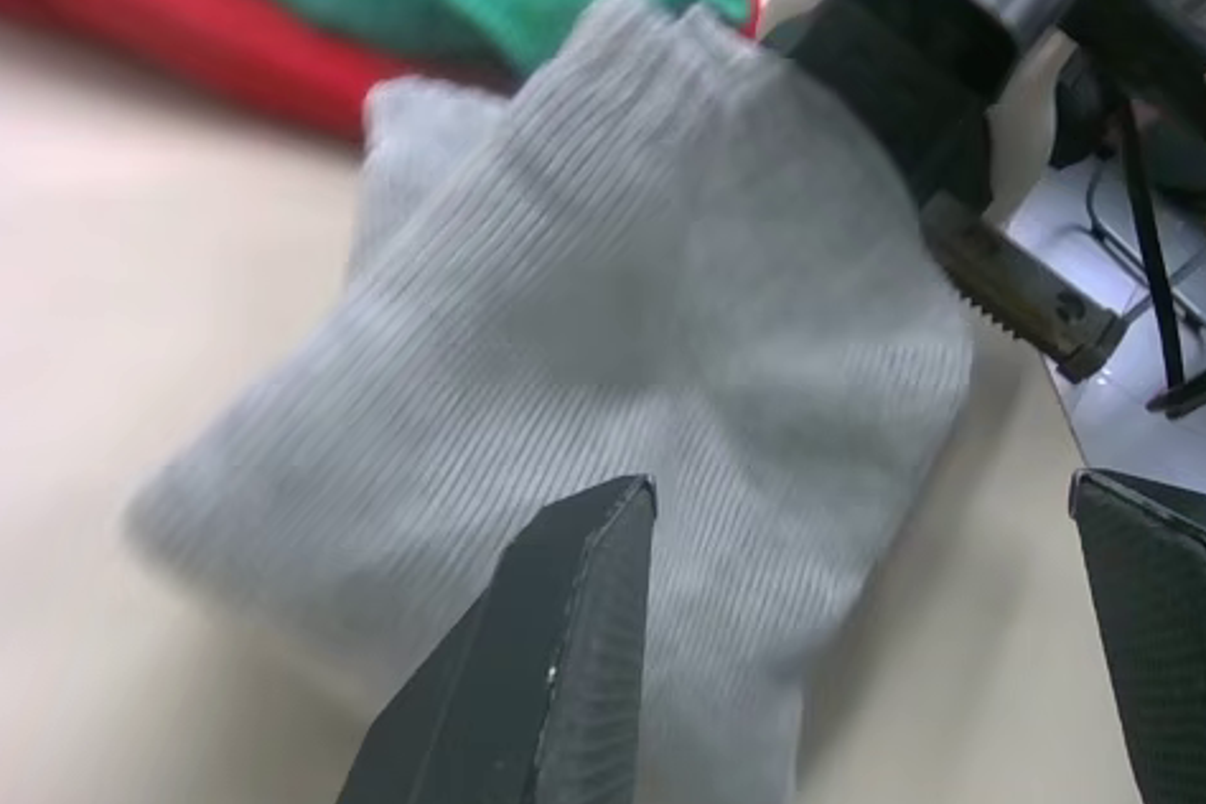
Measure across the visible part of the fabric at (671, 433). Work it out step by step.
Real size ≈ 8.5 cm
Opposite edges: (357, 248), (879, 555)
Size in the image = √((879 - 357)² + (555 - 248)²) = 606 px
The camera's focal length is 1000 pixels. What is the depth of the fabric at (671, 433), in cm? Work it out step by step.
Distance = focal length × real size / size in the image = 1000 × 8.5 / 606 = 14.0 cm
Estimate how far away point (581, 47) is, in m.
0.132
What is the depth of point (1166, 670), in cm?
7.9
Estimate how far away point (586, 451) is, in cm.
13.2
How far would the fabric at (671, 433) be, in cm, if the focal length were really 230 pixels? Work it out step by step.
Distance = focal length × real size / size in the image = 230 × 8.5 / 606 = 3.2 cm
